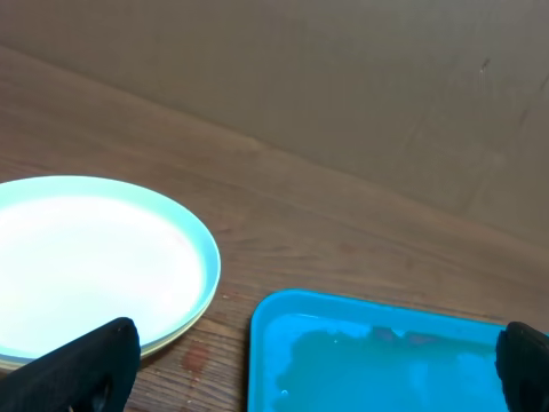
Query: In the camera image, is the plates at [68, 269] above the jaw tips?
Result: Yes.
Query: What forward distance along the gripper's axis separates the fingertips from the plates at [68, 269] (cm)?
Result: Close to 15.1 cm.
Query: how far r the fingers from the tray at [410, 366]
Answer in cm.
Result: 26.5 cm from the fingertips.
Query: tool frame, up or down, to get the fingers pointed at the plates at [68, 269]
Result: You'd move down.
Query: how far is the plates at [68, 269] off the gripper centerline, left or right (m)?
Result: Around 0.185 m left.
